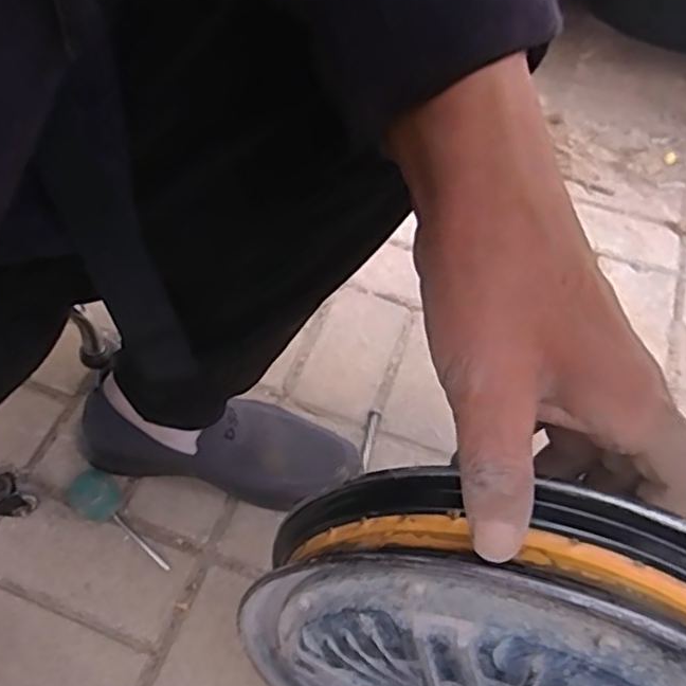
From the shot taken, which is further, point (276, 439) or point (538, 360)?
point (276, 439)

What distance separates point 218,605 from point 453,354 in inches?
16.46

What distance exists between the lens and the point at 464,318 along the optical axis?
216 millimetres

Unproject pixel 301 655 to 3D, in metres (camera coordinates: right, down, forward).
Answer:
(-0.019, 0.155, 0.301)

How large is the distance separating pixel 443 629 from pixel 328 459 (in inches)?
14.77

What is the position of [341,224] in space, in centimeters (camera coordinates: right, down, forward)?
(-0.4, -7.0, 43.1)

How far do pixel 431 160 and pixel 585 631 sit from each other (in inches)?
6.74

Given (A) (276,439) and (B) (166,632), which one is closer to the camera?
(B) (166,632)

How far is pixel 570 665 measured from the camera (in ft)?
0.773

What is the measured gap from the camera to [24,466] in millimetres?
601

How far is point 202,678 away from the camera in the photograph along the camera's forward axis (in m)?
0.493

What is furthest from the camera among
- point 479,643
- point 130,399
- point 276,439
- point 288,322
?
point 276,439

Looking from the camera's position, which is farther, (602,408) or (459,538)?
(459,538)

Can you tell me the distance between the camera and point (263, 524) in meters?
0.605

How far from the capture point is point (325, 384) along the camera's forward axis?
2.428ft

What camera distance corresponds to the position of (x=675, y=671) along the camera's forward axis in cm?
23.4

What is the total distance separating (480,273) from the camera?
215mm

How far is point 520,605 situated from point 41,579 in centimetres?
45.4

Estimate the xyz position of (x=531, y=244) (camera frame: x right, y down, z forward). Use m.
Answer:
(0.053, -0.027, 0.215)

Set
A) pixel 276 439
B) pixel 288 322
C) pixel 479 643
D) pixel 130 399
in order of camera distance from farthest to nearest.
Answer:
pixel 276 439 → pixel 130 399 → pixel 288 322 → pixel 479 643

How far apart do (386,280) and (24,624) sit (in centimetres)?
59.1

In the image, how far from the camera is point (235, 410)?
23.66 inches

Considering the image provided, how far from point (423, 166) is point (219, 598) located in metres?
0.441
